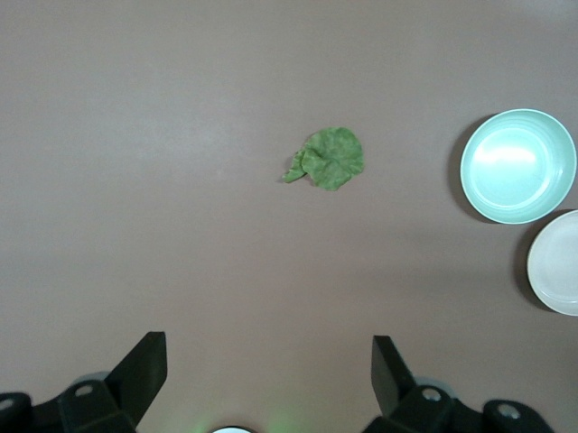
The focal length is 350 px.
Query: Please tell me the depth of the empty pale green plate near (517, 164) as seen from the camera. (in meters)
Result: The camera is separated from the empty pale green plate near (517, 164) by 0.619 meters.
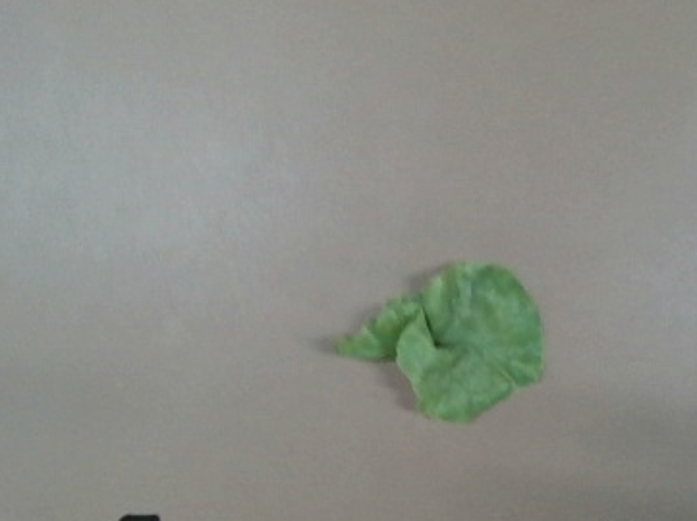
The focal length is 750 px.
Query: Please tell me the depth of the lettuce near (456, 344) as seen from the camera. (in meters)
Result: The camera is separated from the lettuce near (456, 344) by 0.513 meters.
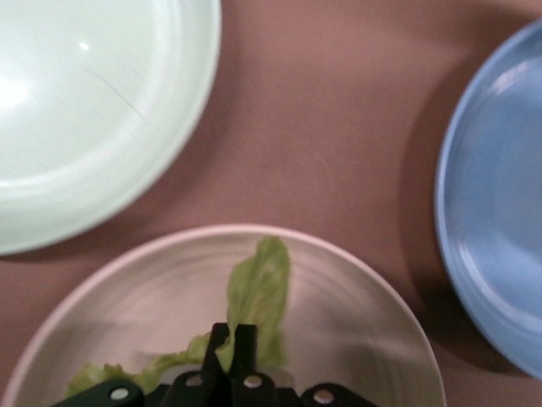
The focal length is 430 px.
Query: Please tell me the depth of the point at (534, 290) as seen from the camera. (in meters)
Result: The camera is separated from the point at (534, 290) by 0.235 meters.
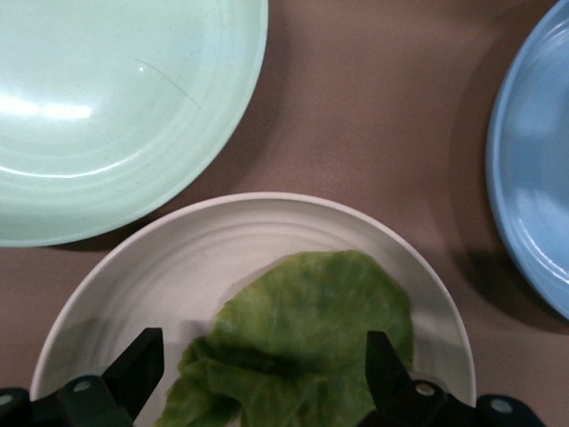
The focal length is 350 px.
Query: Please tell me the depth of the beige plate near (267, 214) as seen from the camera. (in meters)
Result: The camera is separated from the beige plate near (267, 214) by 0.153 meters.
